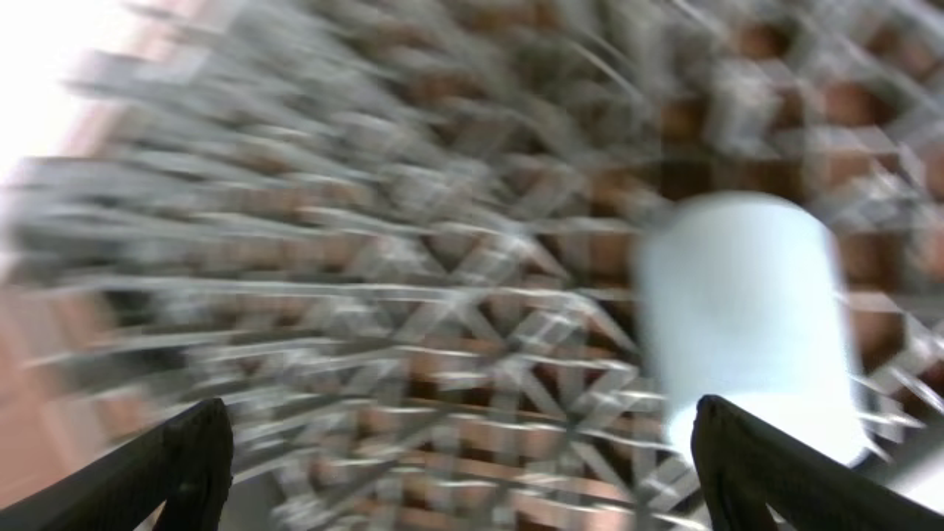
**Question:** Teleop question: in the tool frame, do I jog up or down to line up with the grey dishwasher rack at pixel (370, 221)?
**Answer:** Go down.

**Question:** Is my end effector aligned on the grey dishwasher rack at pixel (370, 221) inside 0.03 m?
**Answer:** nope

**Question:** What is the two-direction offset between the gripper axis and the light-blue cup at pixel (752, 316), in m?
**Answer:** It's 0.106 m to the right and 0.020 m down in the gripper's frame.

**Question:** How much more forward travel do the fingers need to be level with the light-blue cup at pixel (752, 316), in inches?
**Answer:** Something like 3.2 in.

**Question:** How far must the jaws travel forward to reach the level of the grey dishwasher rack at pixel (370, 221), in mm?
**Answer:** Roughly 235 mm.

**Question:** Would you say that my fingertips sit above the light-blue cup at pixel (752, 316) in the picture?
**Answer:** Nope.

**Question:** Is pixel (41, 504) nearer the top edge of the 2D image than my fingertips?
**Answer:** Nope.

